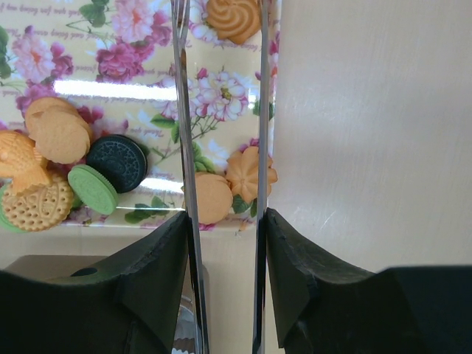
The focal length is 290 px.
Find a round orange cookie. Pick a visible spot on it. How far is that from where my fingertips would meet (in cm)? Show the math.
Where the fingertips would meet: at (226, 217), depth ~ 14.9 cm
Round orange cookie: at (214, 192), depth ~ 22.6 cm
Forward = object depth - fingertip depth = 22.6 - 14.9 = 7.7 cm
Right of the fingertips ~ -1.2 cm
Down from the fingertips ~ -0.9 cm
Distance = sqrt(forward**2 + right**2 + down**2) = sqrt(7.7**2 + (-1.2)**2 + (-0.9)**2) = 7.8 cm
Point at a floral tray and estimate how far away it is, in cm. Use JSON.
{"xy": [99, 54], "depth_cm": 21.3}
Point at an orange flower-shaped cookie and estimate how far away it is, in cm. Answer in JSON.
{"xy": [243, 167], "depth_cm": 21.9}
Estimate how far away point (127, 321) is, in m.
0.067
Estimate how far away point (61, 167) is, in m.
0.231
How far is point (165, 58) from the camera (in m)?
0.215
